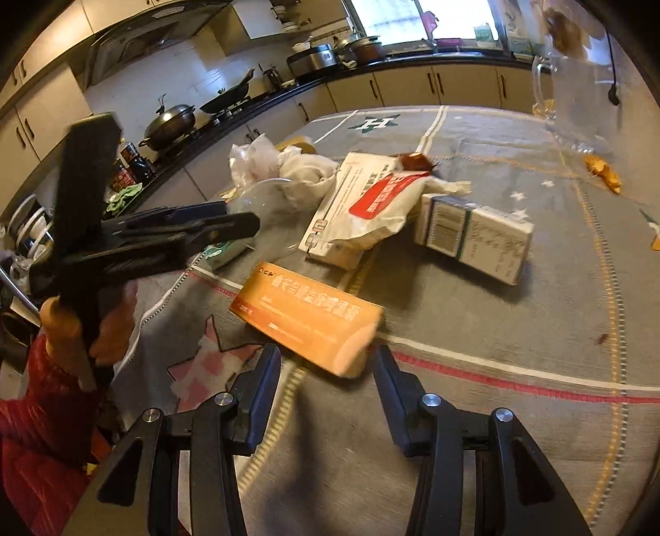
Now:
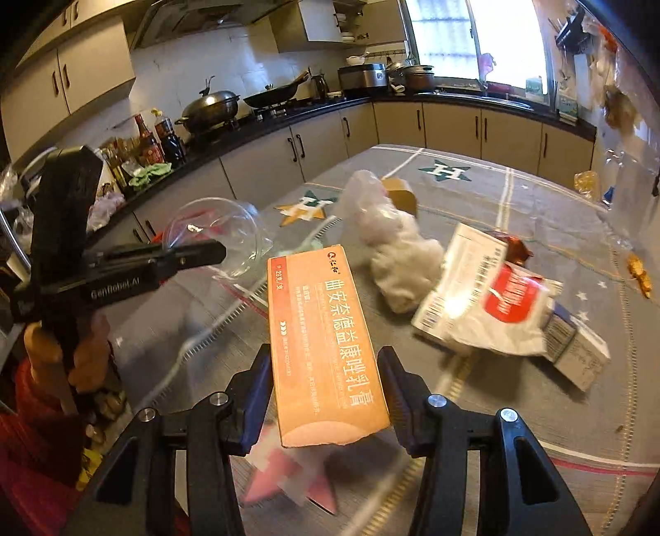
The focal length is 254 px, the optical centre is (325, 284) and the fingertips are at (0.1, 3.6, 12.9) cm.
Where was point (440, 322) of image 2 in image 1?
[319, 240]
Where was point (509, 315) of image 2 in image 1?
[374, 211]
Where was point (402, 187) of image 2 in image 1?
[300, 141]
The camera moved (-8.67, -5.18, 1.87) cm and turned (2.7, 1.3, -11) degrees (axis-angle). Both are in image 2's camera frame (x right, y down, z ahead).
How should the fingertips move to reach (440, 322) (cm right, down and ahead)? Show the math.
Match in image 1: (319, 240)
Lens distortion: small
Corrected for the turn = (319, 240) rotated by (-2.7, -1.3, 11) degrees = (321, 251)
Disparity in x = 321 - 440 = -119 px
Pixels from centre = 321 - 325 = -4 px
Depth = (focal length × move right - pixels from centre × move ahead) / disparity = (254 × (-8.67) - (-4) × 1.87) / (-119) = (-2202.18 - (-7.48)) / (-119) = -2194.7 / (-119) = 18.4 cm
Right of the camera ≈ 9.1 cm
Down from the camera ≈ 3.0 cm
From the fingertips = (right, down, depth) - fingertips = (9.1, 3.0, 18.4) - (0.1, 3.6, 12.9) = (9.0, -0.6, 5.5) cm
If I closed now, would that point be between the fingertips? no
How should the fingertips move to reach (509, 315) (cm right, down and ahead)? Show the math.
Match in image 1: (374, 211)
Lens distortion: too large to triangulate
Depth by eye ≈ 13.7 cm
Right of the camera ≈ 12.4 cm
Down from the camera ≈ 2.1 cm
From the fingertips = (right, down, depth) - fingertips = (12.4, 2.1, 13.7) - (0.1, 3.6, 12.9) = (12.3, -1.5, 0.8) cm
If I closed now, would that point be between the fingertips? no
